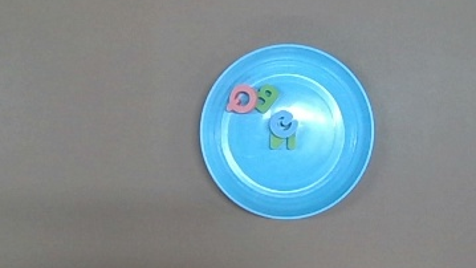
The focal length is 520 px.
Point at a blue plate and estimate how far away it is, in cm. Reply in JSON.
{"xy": [317, 178], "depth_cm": 60.1}
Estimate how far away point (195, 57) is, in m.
0.601
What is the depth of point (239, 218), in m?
0.618
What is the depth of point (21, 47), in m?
0.606
